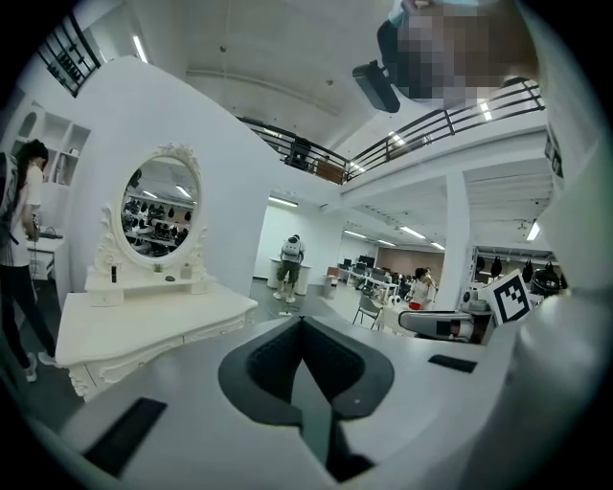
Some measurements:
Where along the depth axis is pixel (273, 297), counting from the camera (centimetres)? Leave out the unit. 301
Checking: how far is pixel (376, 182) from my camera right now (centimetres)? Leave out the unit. 226
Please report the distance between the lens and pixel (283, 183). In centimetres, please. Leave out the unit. 287
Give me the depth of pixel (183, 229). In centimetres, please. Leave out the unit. 78
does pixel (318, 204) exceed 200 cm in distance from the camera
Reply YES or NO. YES
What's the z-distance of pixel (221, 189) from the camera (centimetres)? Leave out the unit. 105
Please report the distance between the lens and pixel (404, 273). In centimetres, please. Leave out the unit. 483
